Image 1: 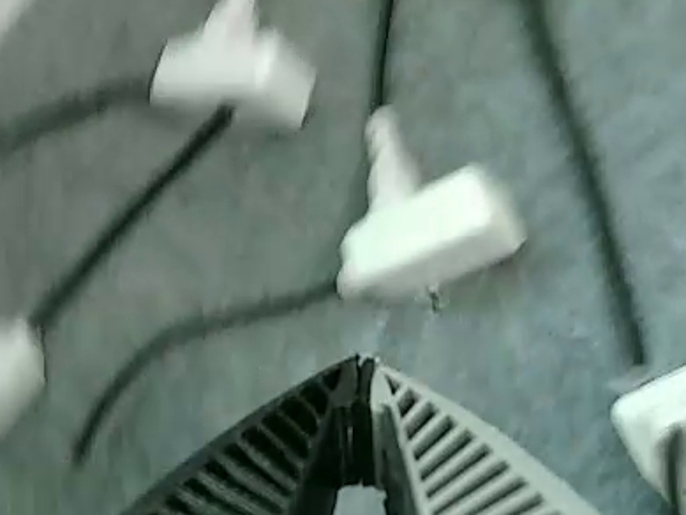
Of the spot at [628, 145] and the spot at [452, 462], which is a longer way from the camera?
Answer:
That's the spot at [628, 145].
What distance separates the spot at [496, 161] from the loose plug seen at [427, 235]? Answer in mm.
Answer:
Looks like 32 millimetres.
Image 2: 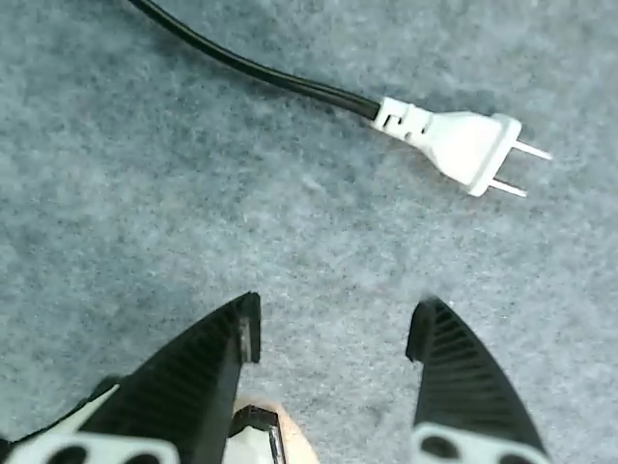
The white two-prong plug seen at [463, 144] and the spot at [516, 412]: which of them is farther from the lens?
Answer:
My answer is the white two-prong plug seen at [463, 144].
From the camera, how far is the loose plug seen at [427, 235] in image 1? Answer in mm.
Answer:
234 millimetres from the camera.
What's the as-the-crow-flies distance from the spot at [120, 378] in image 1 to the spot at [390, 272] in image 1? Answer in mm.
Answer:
108 millimetres
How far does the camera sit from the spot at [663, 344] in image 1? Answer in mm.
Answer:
Its depth is about 219 millimetres.
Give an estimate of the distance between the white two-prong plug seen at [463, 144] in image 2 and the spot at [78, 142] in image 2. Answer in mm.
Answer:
The distance is about 117 millimetres.
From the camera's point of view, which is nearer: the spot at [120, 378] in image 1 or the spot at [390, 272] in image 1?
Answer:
The spot at [390, 272] in image 1 is nearer the lens.
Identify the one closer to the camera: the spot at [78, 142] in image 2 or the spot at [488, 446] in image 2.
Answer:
That would be the spot at [488, 446] in image 2.
